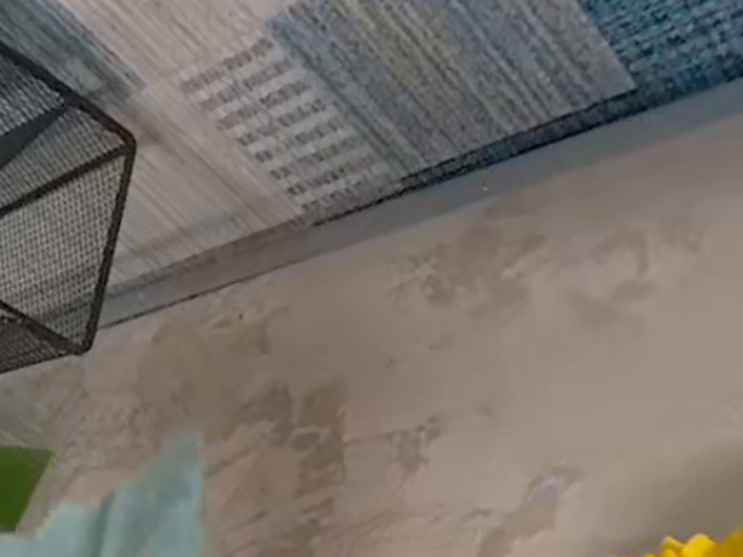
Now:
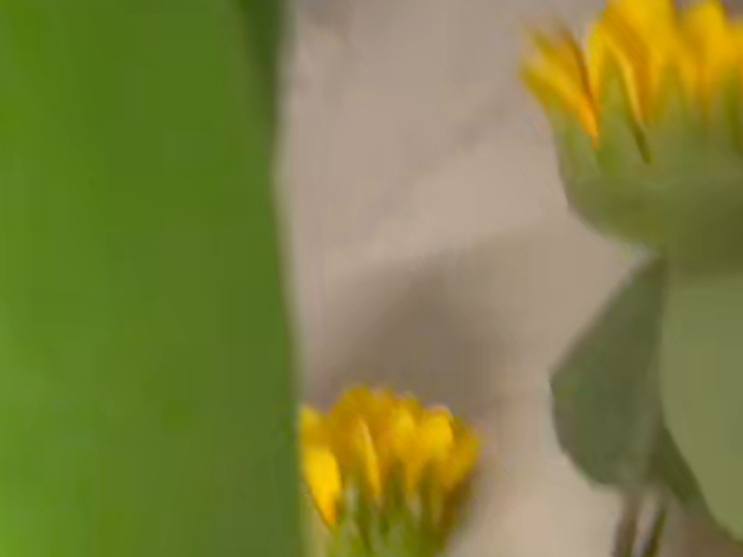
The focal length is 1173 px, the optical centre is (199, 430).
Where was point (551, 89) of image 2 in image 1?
out of view
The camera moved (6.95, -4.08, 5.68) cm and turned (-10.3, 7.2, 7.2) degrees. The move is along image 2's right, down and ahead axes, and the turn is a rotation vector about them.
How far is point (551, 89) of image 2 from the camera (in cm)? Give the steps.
In image 1: out of view, so can't triangulate
Estimated depth ≈ 25.4 cm
